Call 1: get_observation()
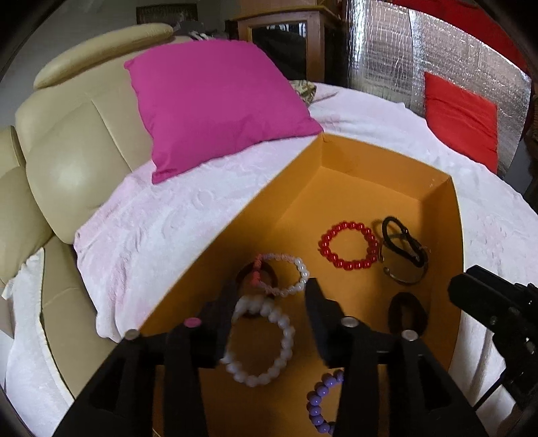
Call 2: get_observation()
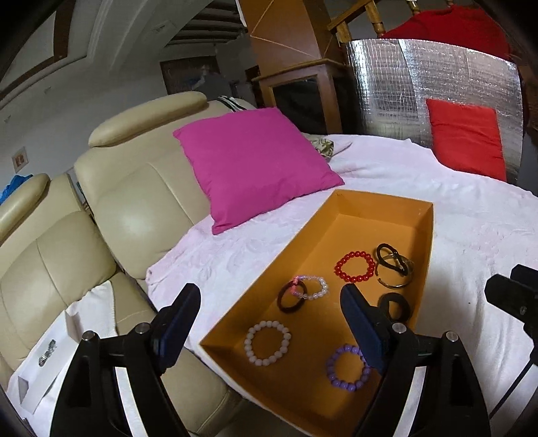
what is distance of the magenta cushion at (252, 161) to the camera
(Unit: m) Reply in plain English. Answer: Roughly 0.508 m.
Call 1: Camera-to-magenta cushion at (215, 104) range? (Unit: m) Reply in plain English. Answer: I'd estimate 0.323 m.
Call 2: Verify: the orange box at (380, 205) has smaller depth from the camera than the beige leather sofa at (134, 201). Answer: yes
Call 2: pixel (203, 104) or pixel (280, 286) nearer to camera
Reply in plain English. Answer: I'd say pixel (280, 286).
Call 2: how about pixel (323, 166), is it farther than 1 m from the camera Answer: no
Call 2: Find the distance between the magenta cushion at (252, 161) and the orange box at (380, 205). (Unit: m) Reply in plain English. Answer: It comes to 0.324 m.
